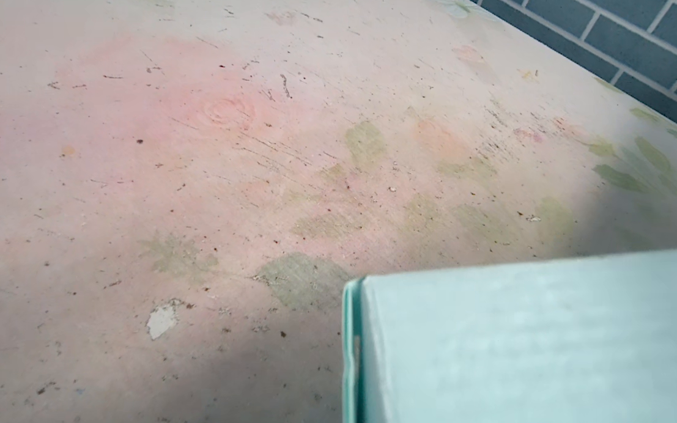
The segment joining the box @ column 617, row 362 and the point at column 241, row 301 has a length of 148 mm.
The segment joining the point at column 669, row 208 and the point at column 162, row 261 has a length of 380 mm.
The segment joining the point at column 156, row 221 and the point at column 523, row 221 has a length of 219 mm.
